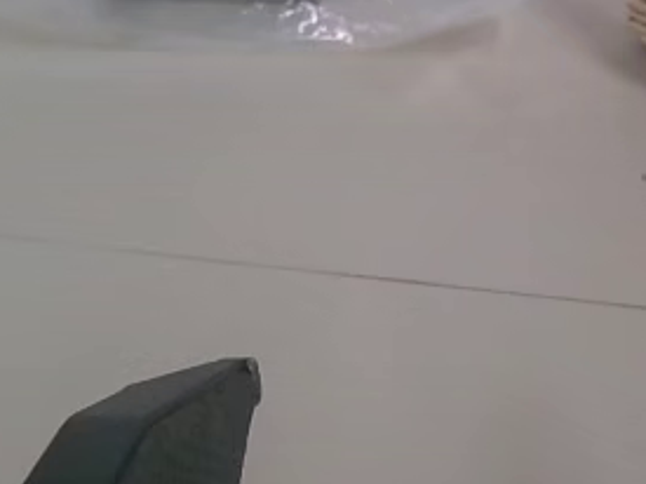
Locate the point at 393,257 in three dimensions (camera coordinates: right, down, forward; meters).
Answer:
(0.021, 0.005, 0.276)

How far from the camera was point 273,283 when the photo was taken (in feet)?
0.86

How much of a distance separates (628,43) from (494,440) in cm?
33.4

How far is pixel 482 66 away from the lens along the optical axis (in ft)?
1.44

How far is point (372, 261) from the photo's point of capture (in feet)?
0.90

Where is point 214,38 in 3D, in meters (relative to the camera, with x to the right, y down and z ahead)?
(-0.049, -0.097, 0.469)

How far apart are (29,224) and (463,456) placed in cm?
16.0

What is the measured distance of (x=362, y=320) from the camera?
24.4cm

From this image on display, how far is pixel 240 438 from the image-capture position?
0.331 feet

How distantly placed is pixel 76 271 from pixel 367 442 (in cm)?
10.9

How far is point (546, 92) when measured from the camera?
0.41m

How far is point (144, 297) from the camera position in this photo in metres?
0.26

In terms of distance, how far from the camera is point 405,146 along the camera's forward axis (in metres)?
0.35

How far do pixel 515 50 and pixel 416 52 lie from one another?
0.05m

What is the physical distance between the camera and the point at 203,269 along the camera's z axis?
0.883ft

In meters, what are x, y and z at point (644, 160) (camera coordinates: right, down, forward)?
(0.122, -0.032, 0.344)
